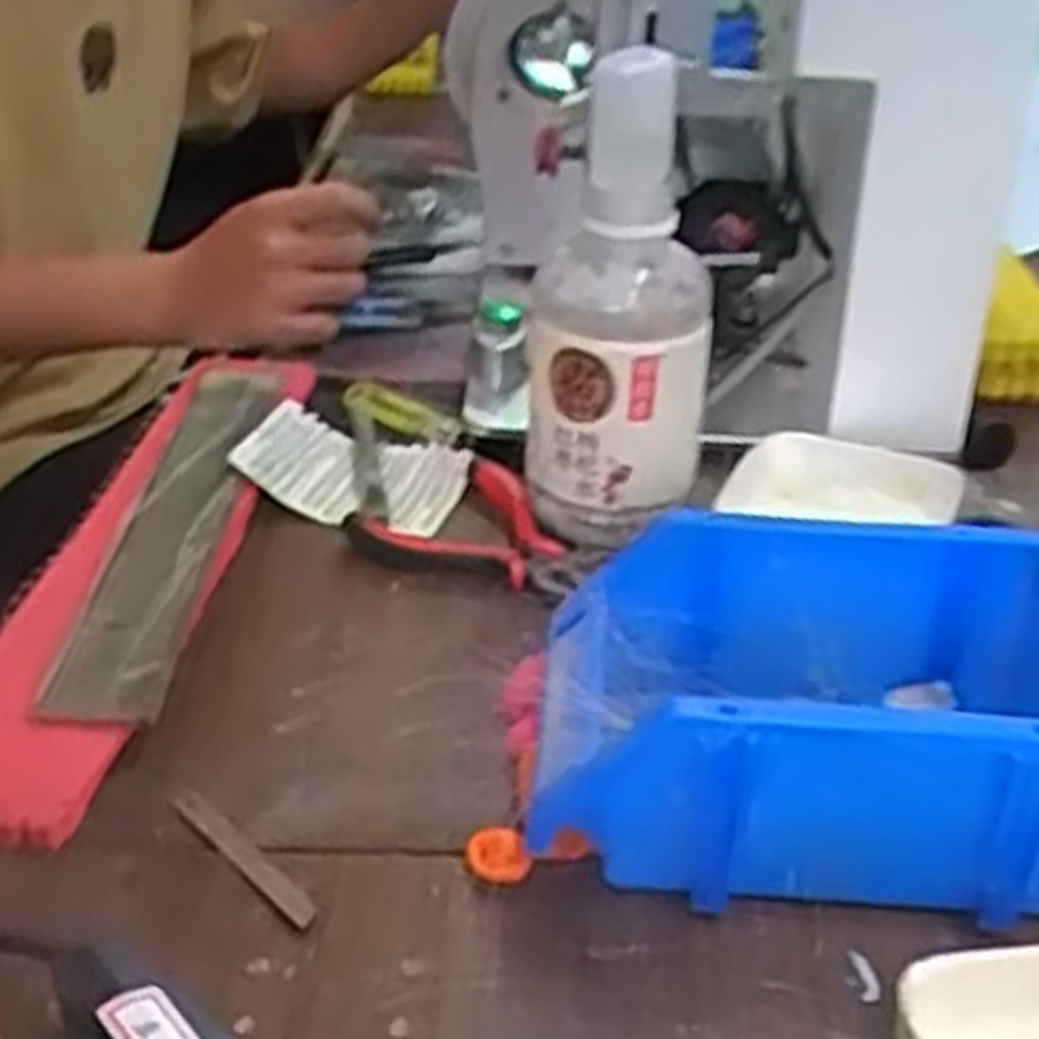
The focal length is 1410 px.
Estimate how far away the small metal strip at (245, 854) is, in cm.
45.6
